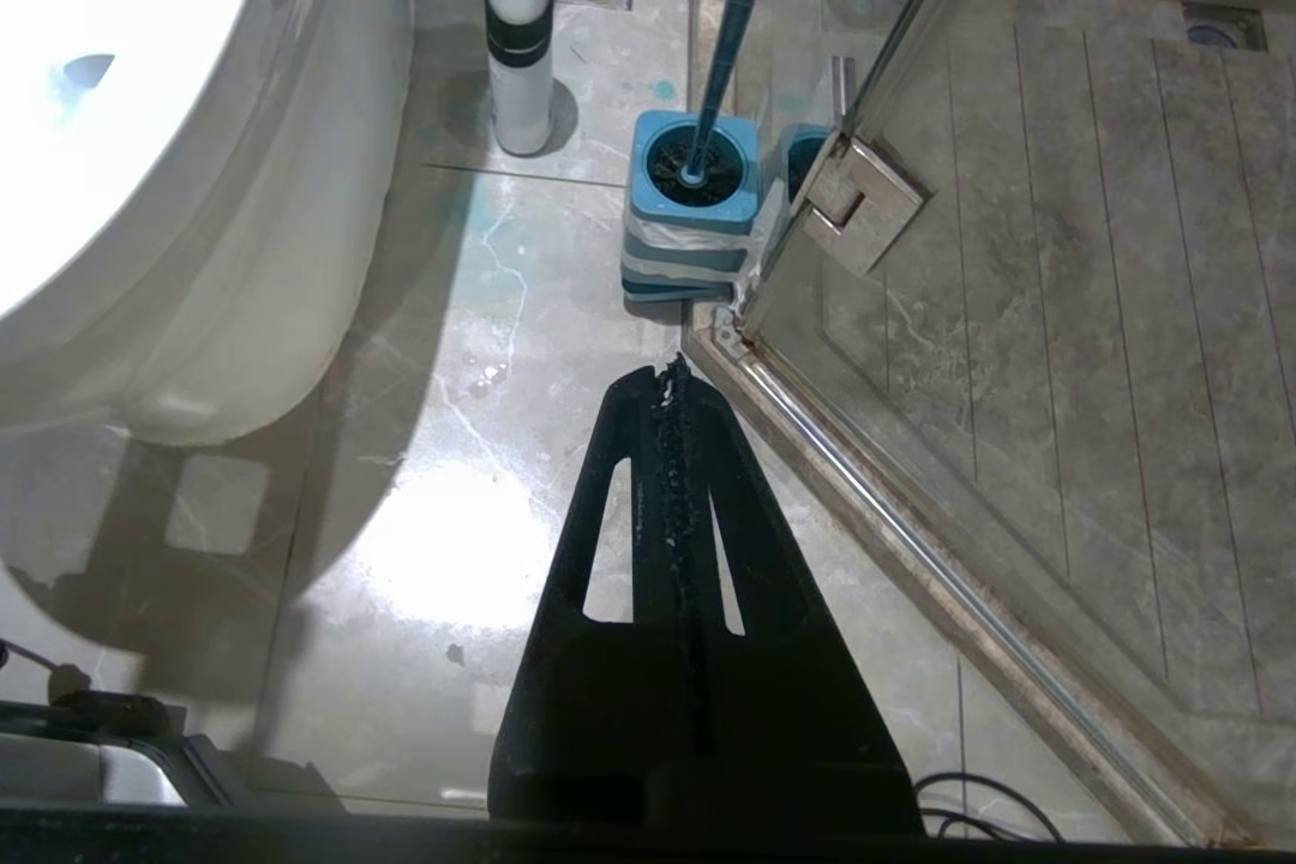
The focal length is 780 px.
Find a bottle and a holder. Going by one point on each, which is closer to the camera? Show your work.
Bottle: at (519, 73), depth ~ 69.5 cm
Holder: at (690, 180), depth ~ 60.3 cm
Comparison: 60.3 < 69.5
Answer: holder
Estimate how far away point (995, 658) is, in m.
0.625
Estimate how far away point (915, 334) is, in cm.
54.1
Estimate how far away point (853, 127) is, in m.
0.466
